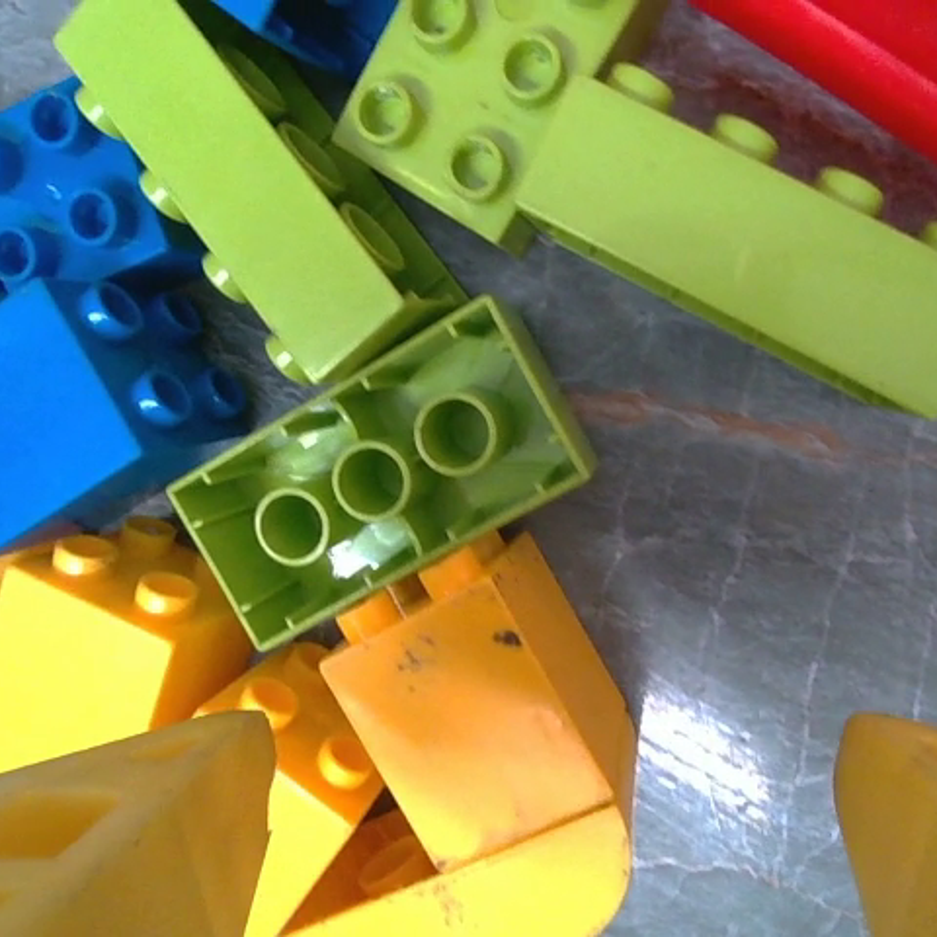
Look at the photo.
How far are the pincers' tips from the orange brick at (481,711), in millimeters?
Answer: 24
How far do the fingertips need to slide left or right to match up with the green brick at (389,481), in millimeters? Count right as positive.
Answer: -28
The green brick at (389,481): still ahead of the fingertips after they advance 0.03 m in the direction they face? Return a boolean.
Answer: true
